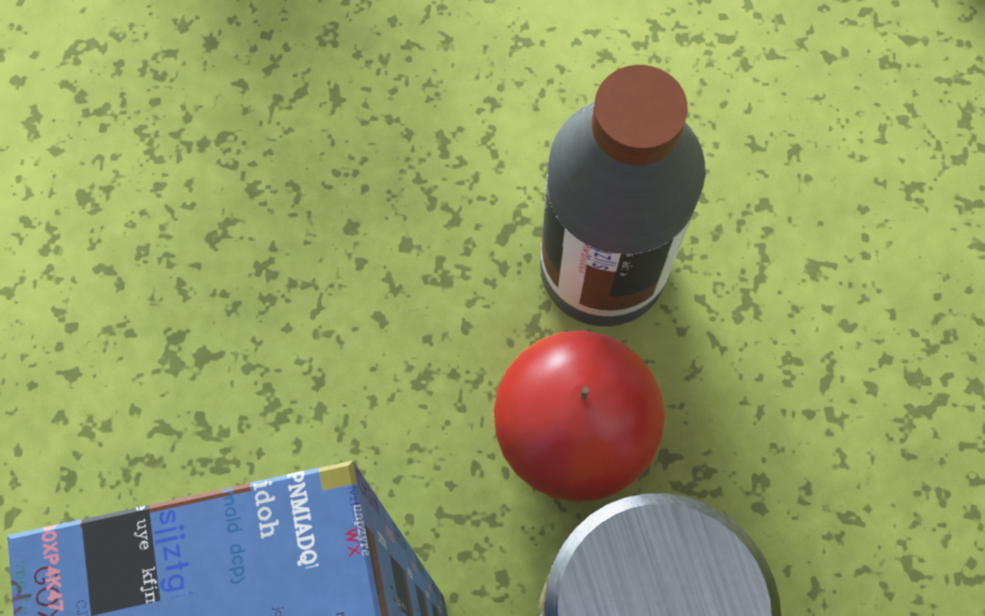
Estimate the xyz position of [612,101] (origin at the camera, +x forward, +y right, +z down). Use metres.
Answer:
(0.366, 0.039, -0.067)

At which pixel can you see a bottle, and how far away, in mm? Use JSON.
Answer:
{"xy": [619, 197], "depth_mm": 387}

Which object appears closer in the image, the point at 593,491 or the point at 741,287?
the point at 593,491

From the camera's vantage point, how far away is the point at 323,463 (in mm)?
478

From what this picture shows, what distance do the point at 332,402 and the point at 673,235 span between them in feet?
0.549

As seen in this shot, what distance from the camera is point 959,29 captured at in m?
0.541

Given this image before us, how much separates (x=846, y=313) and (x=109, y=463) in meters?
0.323

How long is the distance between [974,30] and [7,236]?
459mm

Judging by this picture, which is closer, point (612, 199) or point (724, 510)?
point (612, 199)

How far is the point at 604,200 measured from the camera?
15.35 inches

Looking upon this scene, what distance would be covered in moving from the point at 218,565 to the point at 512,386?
262 millimetres

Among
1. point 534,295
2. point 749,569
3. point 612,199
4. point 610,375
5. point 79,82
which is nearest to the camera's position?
point 749,569

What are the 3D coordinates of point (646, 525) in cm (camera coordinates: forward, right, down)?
(36.0, 4.9, 6.9)

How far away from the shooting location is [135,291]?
0.503 m

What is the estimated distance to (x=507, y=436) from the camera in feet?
1.429

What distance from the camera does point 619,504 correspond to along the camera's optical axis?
1.196 feet

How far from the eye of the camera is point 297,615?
176 millimetres

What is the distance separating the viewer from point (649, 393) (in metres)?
0.433
